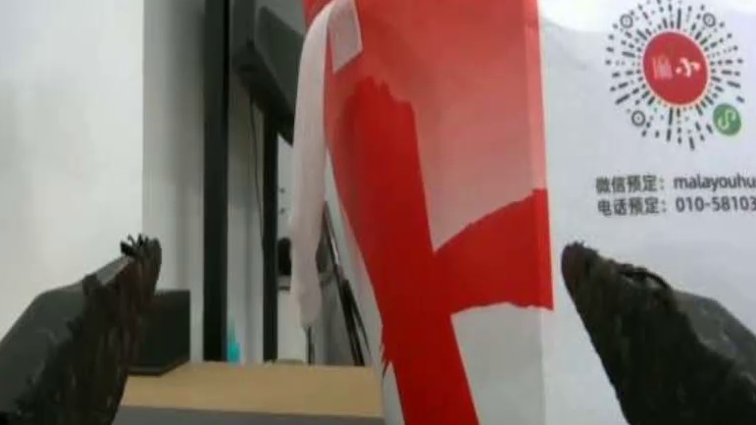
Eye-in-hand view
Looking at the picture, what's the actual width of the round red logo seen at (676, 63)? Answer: 2.2 centimetres
